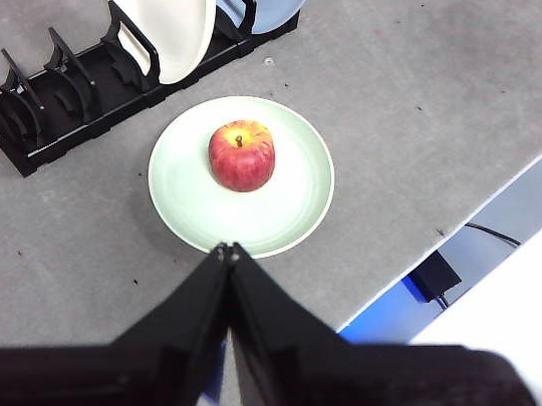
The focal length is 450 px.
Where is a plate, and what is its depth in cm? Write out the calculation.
Pixel: (273, 218)
Endpoints: (150, 164), (333, 186)
Apparent size = √((333 - 150)² + (186 - 164)²) = 184 px
True size ≈ 19.9 cm
Distance = focal length × true size / apparent size = 450 × 19.9 / 184 = 48.7 cm
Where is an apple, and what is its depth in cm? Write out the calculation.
Pixel: (242, 147)
Endpoints: (235, 122), (249, 191)
Apparent size = √((249 - 235)² + (191 - 122)²) = 70 px
True size ≈ 7.3 cm
Distance = focal length × true size / apparent size = 450 × 7.3 / 70 = 46.9 cm
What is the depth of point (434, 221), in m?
0.487
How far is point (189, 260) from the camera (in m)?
0.468
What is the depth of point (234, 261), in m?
0.116
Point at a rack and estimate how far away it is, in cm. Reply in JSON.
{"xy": [43, 114], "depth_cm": 47.6}
